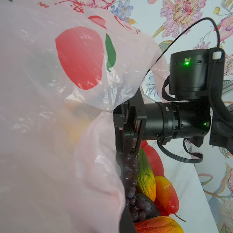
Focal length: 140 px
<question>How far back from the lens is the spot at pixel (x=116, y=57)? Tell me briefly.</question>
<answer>Depth: 116mm.</answer>
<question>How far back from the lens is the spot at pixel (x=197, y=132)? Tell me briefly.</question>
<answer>Depth: 201mm.</answer>
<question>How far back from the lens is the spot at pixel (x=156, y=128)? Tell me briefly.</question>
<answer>Depth: 196mm.</answer>
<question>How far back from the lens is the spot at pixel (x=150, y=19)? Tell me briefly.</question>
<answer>Depth: 441mm.</answer>
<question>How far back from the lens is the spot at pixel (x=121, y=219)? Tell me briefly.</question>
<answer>Depth: 75mm.</answer>
